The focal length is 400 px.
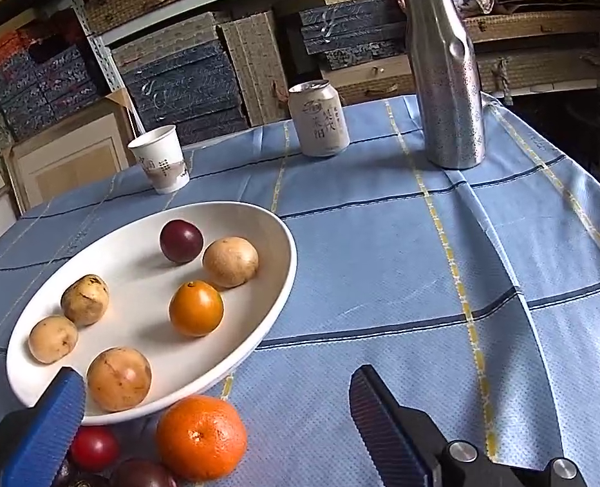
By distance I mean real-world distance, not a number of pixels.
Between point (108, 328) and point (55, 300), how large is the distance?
0.081 m

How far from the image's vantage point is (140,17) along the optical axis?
1.122m

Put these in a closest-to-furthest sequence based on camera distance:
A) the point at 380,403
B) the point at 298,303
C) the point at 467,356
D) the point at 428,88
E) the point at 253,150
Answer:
the point at 380,403, the point at 467,356, the point at 298,303, the point at 428,88, the point at 253,150

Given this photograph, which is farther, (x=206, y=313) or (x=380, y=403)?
(x=206, y=313)

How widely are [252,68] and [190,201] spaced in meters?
0.960

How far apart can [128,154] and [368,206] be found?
116.9 centimetres

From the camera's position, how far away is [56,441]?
7.9 cm

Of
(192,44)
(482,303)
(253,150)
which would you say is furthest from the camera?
(192,44)

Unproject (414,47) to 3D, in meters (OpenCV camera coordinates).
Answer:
(0.125, -0.197, 0.357)

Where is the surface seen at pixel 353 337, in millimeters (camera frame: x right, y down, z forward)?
(36, 60, 253)

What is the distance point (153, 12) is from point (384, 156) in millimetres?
1103

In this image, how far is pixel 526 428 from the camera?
0.160 m

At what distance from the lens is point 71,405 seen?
9.3 centimetres

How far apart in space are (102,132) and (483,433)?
57.00 inches

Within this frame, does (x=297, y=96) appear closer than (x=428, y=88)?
No

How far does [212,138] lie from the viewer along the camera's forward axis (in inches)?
55.34

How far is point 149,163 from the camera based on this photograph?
1.677ft

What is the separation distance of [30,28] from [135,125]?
763 mm

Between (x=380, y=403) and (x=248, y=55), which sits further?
(x=248, y=55)

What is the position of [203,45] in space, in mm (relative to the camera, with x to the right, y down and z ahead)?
(-301, -690, 1220)

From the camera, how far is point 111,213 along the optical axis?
0.539 meters

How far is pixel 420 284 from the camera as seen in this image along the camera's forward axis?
278mm

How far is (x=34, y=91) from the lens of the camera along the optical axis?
1.302 m
